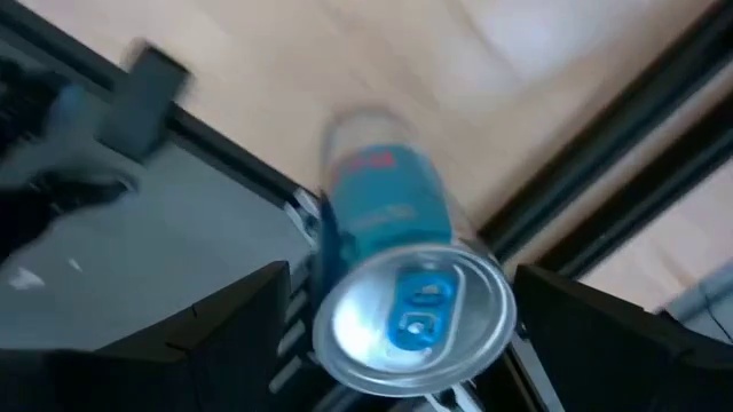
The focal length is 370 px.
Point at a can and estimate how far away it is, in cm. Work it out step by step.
Location: (416, 316)
Opposite edges: (320, 248), (493, 259)
Apparent span = sqrt((493 - 320)**2 + (259 - 248)**2) = 173 px
True span ~ 4.9 cm
Depth = focal length * true span / apparent span = 370 * 4.9 / 173 = 10.5 cm
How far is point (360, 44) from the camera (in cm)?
18.6
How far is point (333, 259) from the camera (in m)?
0.102
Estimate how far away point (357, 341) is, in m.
0.101
